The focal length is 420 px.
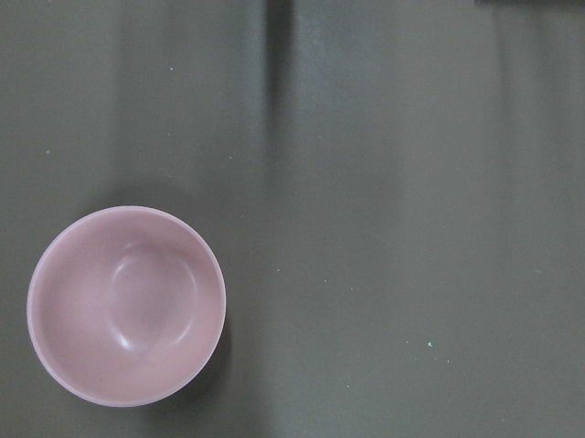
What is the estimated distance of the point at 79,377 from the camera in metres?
0.293

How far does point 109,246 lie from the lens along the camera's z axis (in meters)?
0.327

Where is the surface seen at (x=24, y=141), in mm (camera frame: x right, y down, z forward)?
(-224, -63, 351)

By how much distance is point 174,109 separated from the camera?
35.5cm

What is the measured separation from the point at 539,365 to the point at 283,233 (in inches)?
9.15

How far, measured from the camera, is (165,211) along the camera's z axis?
34.9 centimetres

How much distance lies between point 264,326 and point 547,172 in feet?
0.880

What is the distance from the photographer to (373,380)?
337mm

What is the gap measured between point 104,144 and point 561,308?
0.400m

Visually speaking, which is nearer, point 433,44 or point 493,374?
point 493,374

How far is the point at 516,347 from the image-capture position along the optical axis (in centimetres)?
34.1

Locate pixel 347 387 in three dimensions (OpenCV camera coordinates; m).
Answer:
(0.043, 0.135, 0.336)

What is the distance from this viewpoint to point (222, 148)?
353mm

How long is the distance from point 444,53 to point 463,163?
3.83 inches

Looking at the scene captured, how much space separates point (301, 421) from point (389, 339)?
3.74 inches

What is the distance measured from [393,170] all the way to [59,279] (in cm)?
27.1

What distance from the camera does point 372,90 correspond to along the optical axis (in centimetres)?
35.9

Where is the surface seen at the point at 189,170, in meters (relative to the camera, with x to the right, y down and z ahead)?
(-0.086, -0.040, 0.351)

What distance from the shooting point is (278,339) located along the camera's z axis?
13.37 inches
